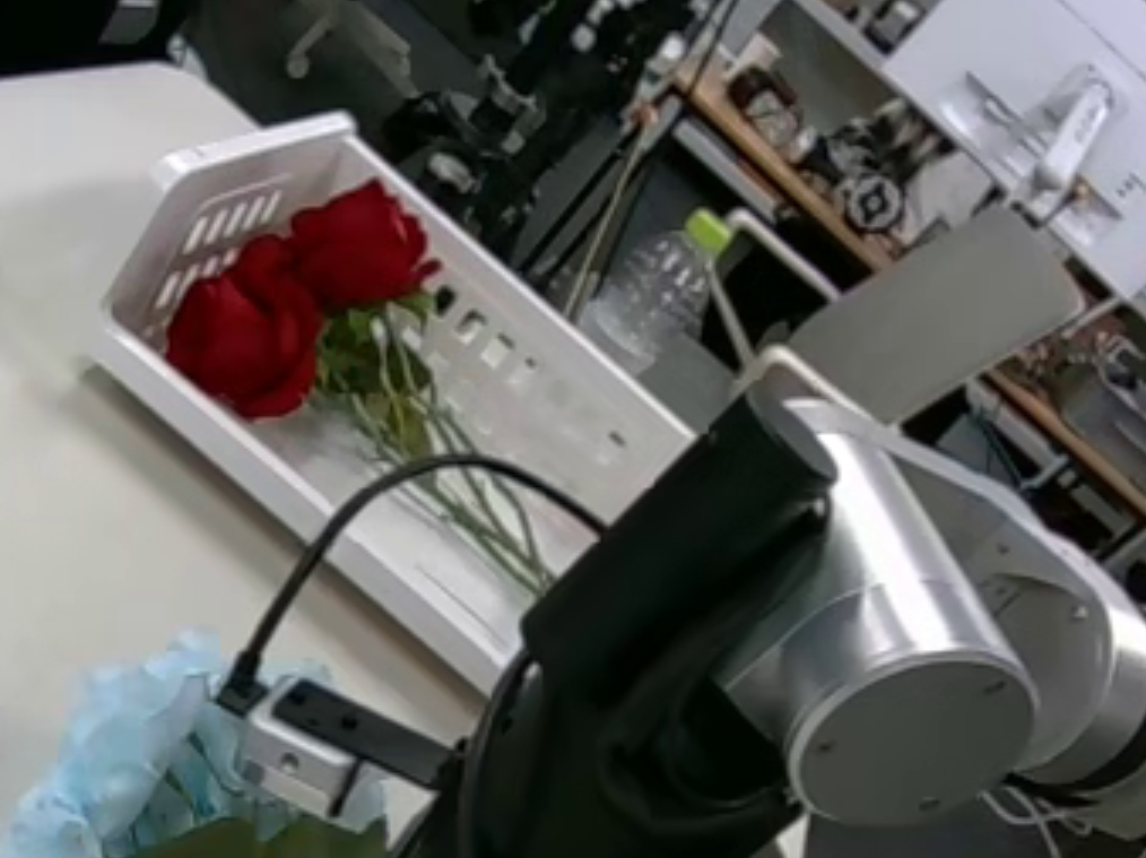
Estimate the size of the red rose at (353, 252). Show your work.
True size: about 7.9 cm
Edges: (297, 275), (417, 227)
Apparent size = sqrt((417 - 297)^2 + (275 - 227)^2) = 129 px
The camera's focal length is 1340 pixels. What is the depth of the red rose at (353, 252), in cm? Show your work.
Distance = focal length * true size / apparent size = 1340 * 7.9 / 129 = 82.1 cm
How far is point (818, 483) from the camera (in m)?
0.33
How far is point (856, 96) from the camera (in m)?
5.06
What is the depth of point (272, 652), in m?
0.66
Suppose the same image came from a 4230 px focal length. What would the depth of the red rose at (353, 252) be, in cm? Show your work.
Distance = focal length * true size / apparent size = 4230 * 7.9 / 129 = 259.0 cm
